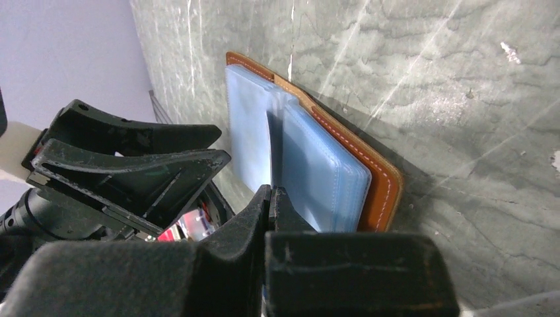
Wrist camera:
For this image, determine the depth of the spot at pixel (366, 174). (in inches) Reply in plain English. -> The spot at pixel (366, 174) has a depth from the camera of 4.2 inches.
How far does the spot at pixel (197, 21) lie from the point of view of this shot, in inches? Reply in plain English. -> The spot at pixel (197, 21) is at a depth of 9.8 inches.
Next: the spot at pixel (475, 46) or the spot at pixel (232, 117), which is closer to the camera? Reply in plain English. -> Looking at the spot at pixel (475, 46) and the spot at pixel (232, 117), the camera sits closer to the spot at pixel (475, 46).
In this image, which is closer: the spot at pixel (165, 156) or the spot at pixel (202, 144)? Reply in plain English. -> Comparing the spot at pixel (165, 156) with the spot at pixel (202, 144), the nearer to the camera is the spot at pixel (165, 156).
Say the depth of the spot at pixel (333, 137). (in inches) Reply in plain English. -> From where the picture was taken, the spot at pixel (333, 137) is about 4.9 inches away.
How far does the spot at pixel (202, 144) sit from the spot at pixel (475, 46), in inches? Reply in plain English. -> The vector from the spot at pixel (475, 46) to the spot at pixel (202, 144) has a length of 9.1 inches.
